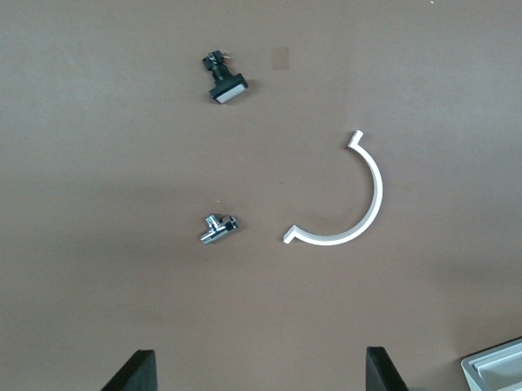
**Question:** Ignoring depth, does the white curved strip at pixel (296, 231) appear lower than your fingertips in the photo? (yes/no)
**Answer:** no

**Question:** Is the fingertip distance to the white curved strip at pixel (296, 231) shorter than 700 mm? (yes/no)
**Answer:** yes

